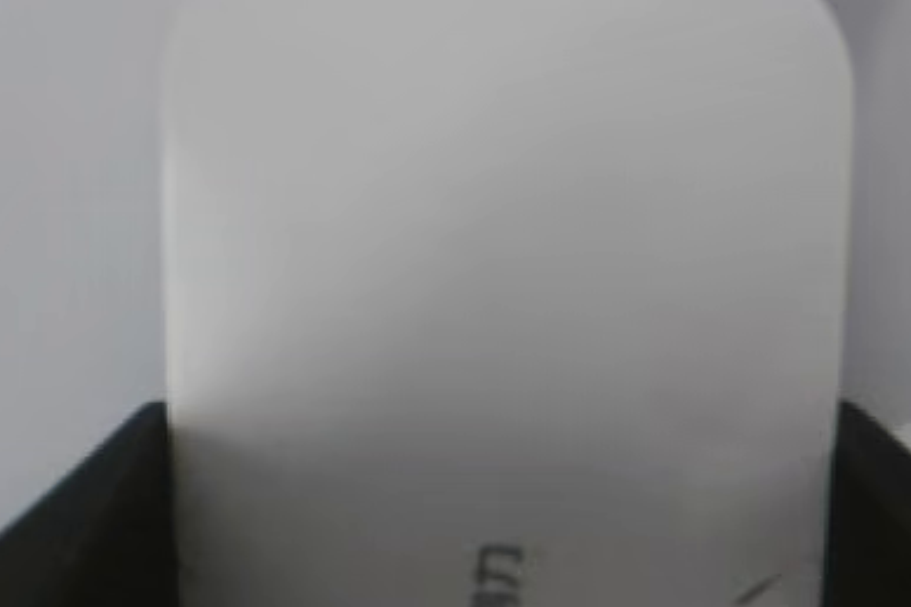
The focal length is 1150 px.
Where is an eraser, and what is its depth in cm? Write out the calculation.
Location: (500, 344)
Opposite edges: (168, 381), (839, 381)
Size in the image = 839 - 168 = 671 px
Actual size ≈ 6.0 cm
Depth = focal length · actual size / size in the image = 1150 · 6.0 / 671 = 10.3 cm
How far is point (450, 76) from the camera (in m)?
0.099
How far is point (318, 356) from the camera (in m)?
0.103
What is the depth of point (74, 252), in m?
0.140
